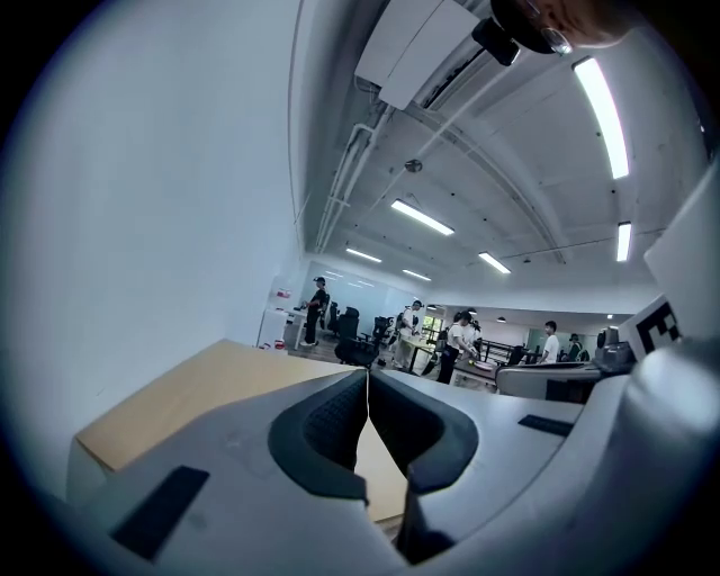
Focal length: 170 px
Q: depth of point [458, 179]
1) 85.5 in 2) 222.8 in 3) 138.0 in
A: 1
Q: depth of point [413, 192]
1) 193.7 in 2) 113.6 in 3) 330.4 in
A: 2
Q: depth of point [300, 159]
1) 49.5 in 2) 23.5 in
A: 1
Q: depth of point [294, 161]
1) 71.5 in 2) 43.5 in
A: 2
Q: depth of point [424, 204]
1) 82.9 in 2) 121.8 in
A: 2
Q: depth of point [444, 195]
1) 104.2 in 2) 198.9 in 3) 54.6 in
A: 1
